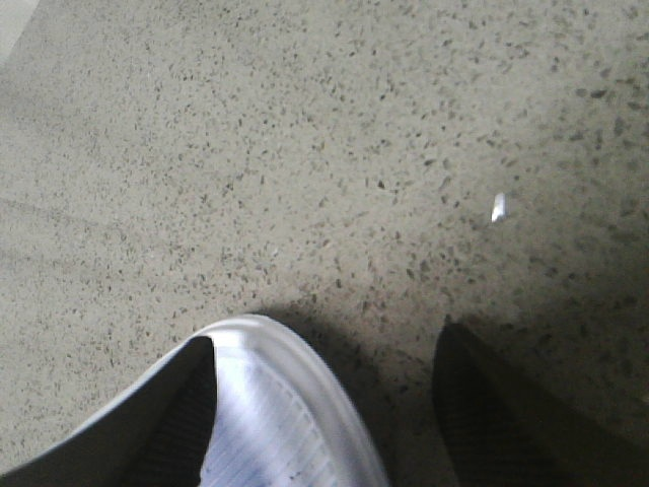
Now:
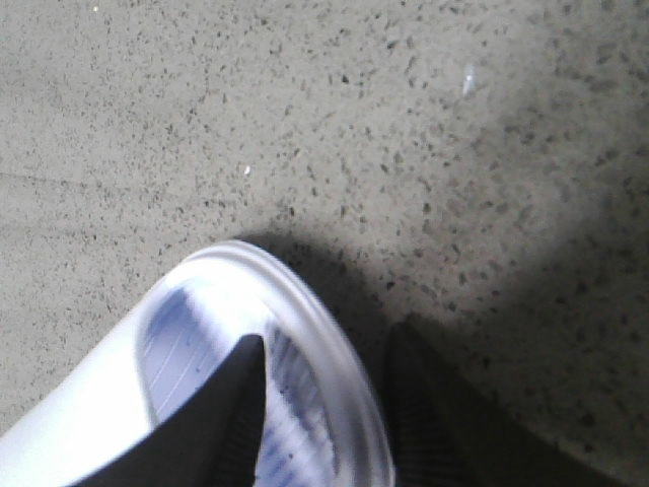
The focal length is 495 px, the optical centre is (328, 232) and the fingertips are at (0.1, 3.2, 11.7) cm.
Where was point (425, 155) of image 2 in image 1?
[451, 269]
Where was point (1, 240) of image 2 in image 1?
[11, 275]
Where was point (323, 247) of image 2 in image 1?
[341, 338]
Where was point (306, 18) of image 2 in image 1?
[351, 124]
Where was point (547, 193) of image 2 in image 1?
[565, 326]
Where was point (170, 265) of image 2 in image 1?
[183, 329]
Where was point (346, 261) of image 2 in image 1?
[362, 356]
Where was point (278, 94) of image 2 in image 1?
[315, 186]
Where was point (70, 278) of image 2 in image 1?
[76, 325]
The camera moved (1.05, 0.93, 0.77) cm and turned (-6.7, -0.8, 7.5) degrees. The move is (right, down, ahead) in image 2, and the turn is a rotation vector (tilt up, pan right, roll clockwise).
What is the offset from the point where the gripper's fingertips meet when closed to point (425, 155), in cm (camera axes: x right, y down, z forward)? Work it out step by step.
In image 1: (451, 269)
Lens distortion: small
With the camera's turn undone = (451, 269) rotated by (6.7, 0.8, -7.5) degrees = (458, 194)
Parallax in y = 194 − 155 = 39 px
Pixels from centre = 194 − 232 = -38 px
Depth = (focal length × move down − pixels from centre × move ahead) / parallax = (495 × 0.93 − (-38) × 0.77) / 39 = (460.35 − (-29.26)) / 39 = 489.61 / 39 = 12.6 cm
Right of the camera = (x − centre x) × depth / focal length = (425 − 328) × 12.6 / 495 = 2.5 cm
Down from the camera = (y − centre y) × depth / focal length = (155 − 232) × 12.6 / 495 = -2.0 cm
Offset = (right, down, depth) − fingertips = (2.5, -2.0, 12.6) − (0.1, 3.2, 11.7) = (2.4, -5.2, 0.9) cm
Between the fingers? no
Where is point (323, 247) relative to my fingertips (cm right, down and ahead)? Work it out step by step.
In image 1: (341, 338)
Lens distortion: small
With the camera's turn undone = (341, 338) rotated by (6.7, 0.8, -7.5) degrees = (357, 276)
Parallax in x = 357 − 323 = 34 px
Pixels from centre = 357 − 328 = 29 px
Depth = (focal length × move right − pixels from centre × move ahead) / parallax = (495 × 1.05 − 29 × 0.77) / 34 = (519.75 − 22.33) / 34 = 497.42 / 34 = 14.6 cm
Right of the camera = (x − centre x) × depth / focal length = (323 − 328) × 14.6 / 495 = -0.1 cm
Down from the camera = (y − centre y) × depth / focal length = (247 − 232) × 14.6 / 495 = 0.4 cm
Offset = (right, down, depth) − fingertips = (-0.1, 0.4, 14.6) − (0.1, 3.2, 11.7) = (-0.2, -2.8, 2.9) cm
Between the fingers? no
